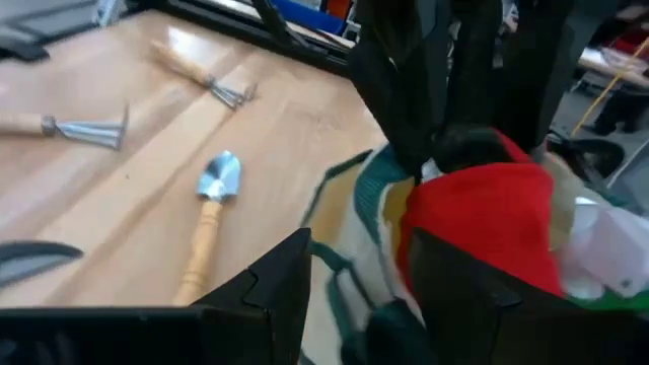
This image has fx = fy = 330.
Measure how far the wooden tool handle seen at (x=18, y=123) is from the gripper's fingertips. Give it in inches.
approx 12.2 inches
